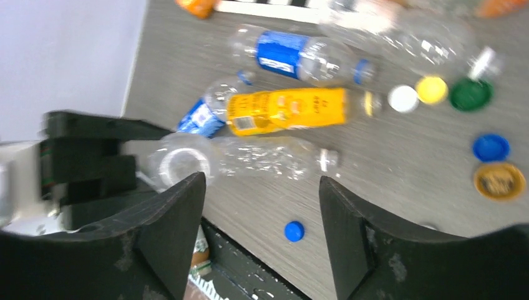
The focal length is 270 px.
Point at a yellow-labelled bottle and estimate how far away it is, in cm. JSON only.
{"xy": [287, 107], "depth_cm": 36.0}
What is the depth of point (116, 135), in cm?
24.6
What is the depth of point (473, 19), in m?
0.30
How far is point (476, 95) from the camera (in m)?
0.29
